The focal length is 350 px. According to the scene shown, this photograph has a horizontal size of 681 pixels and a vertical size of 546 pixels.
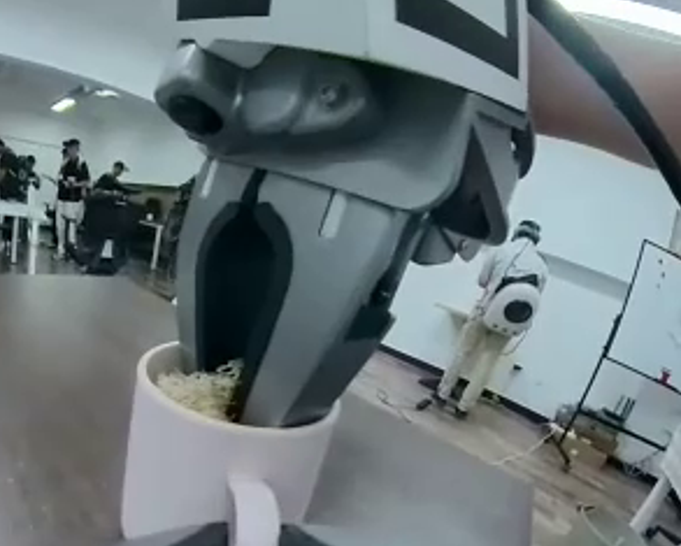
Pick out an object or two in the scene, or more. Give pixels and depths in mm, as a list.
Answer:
- white cup (187, 449): 87 mm

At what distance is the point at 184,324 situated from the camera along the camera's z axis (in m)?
0.134

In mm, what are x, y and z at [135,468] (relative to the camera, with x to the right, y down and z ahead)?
(-70, 67, 96)

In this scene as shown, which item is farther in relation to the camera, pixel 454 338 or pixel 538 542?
pixel 454 338

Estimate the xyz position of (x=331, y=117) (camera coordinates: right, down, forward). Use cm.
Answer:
(-0.1, -4.4, 10.0)

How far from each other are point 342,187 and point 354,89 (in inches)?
1.09

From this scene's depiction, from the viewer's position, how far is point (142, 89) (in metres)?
3.188

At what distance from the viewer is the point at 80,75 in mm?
2620

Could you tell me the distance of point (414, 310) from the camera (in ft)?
11.601

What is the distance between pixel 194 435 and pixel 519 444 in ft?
9.688

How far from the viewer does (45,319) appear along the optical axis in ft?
1.061

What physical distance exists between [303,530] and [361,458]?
8.05 inches

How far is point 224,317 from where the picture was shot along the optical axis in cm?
13.8

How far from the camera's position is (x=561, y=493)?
188.3 centimetres

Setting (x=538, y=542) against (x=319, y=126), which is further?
(x=538, y=542)

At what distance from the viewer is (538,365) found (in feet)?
9.967

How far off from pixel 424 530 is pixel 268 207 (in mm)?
214

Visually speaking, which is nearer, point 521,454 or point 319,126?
point 319,126
